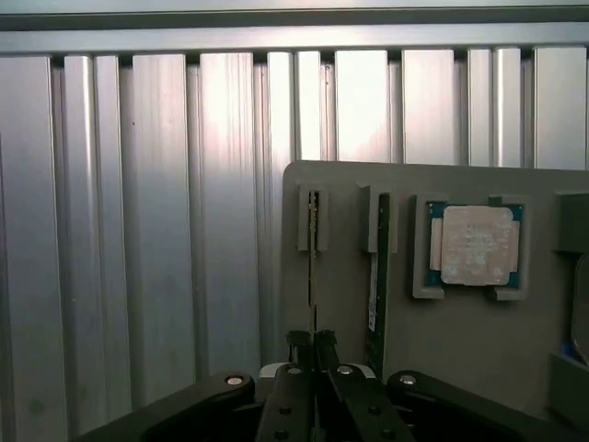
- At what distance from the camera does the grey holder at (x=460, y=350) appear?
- 0.210 metres
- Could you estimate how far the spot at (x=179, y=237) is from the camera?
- 0.215 metres
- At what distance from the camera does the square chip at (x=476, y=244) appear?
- 0.195 metres
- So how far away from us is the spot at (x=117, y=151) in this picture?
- 0.214 metres
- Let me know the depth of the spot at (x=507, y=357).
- 0.210 metres
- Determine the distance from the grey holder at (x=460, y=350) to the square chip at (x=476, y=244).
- 0.064 metres
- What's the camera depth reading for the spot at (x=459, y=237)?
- 0.195 metres
